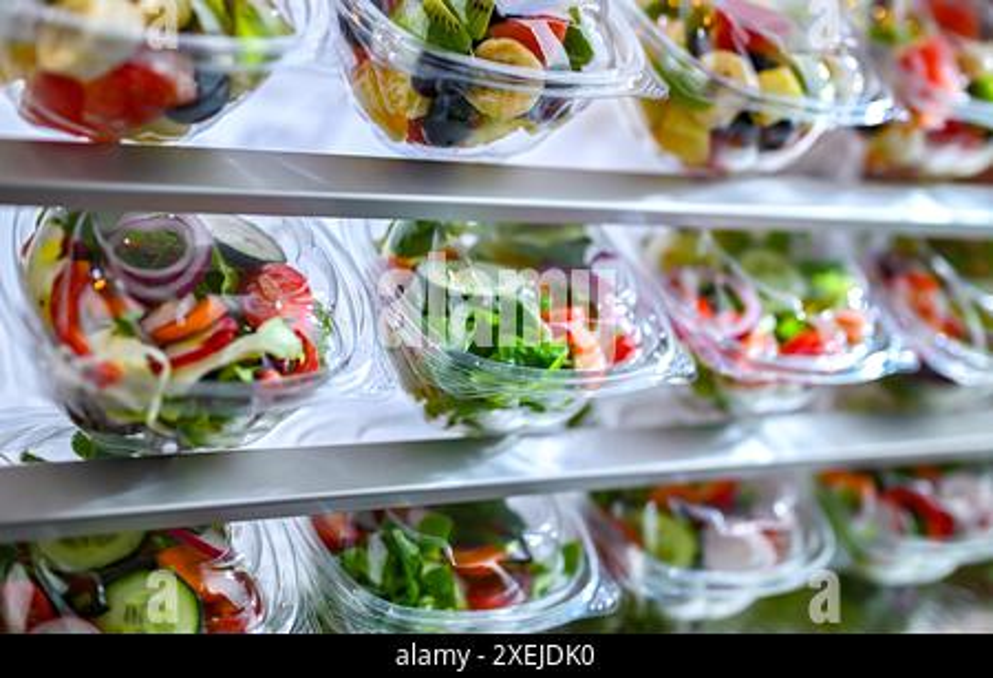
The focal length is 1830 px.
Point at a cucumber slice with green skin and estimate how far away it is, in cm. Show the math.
Pixel: (89, 551)
Opposite edges: (43, 555), (144, 539)
Size in the image = sqrt((144 - 43)^2 + (555 - 539)^2) = 102 px
Physical size ≈ 4.7 cm
Distance = focal length * physical size / size in the image = 1830 * 4.7 / 102 = 84.3 cm
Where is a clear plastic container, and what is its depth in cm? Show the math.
Pixel: (186, 321)
Opposite edges: (18, 303), (362, 334)
Size in the image = sqrt((362 - 18)^2 + (334 - 303)^2) = 345 px
Physical size ≈ 15.0 cm
Distance = focal length * physical size / size in the image = 1830 * 15.0 / 345 = 79.6 cm
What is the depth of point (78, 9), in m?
0.730
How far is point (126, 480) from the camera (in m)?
0.829
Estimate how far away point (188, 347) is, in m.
0.785
